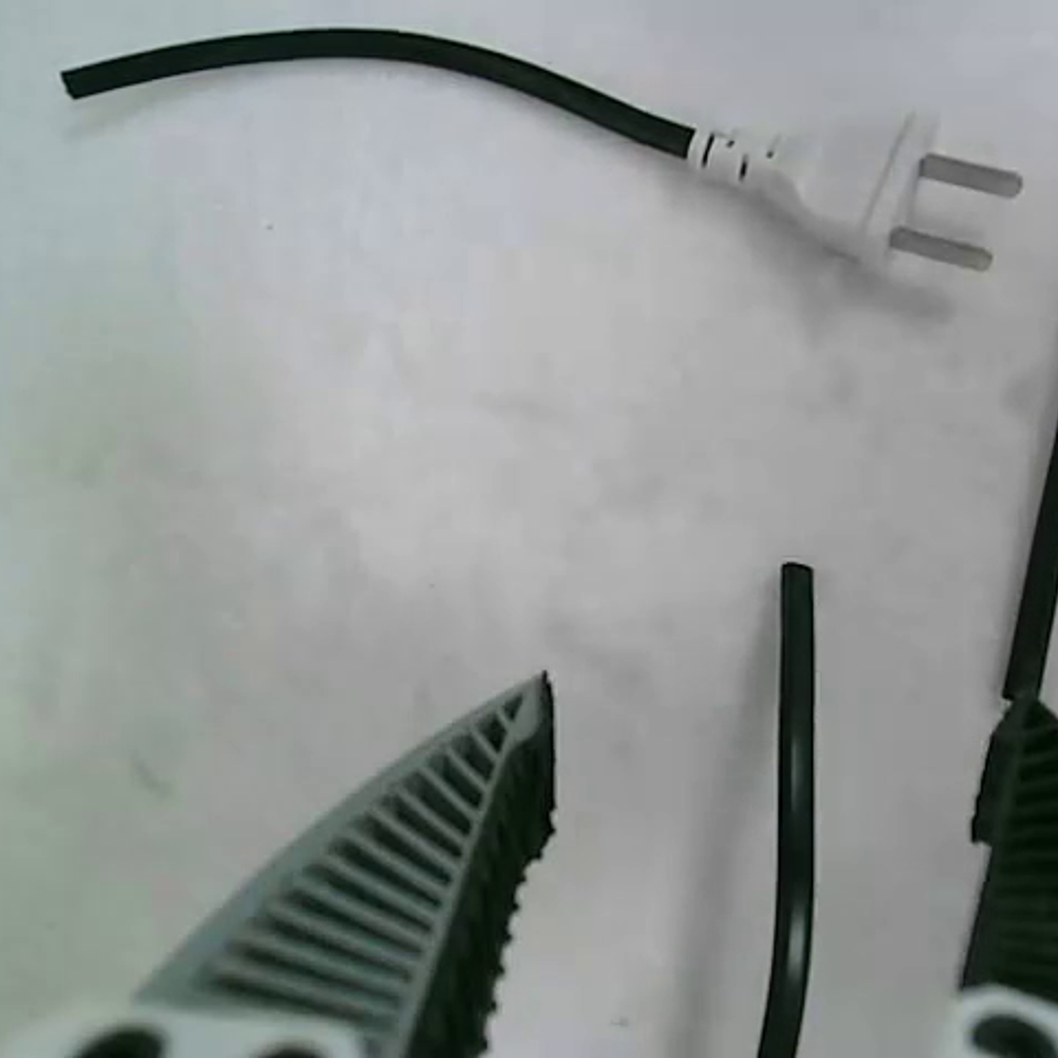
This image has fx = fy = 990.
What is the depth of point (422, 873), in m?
0.089
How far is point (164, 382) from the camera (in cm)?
19.3
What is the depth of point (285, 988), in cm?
7.8
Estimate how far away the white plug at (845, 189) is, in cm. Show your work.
Real span ~ 2.0 cm
Edge pixels: (825, 242), (873, 121)
Span in the image = sqrt((873 - 825)**2 + (242 - 121)**2) = 130 px
Depth = focal length * real span / span in the image = 990 * 2.0 / 130 = 15.2 cm
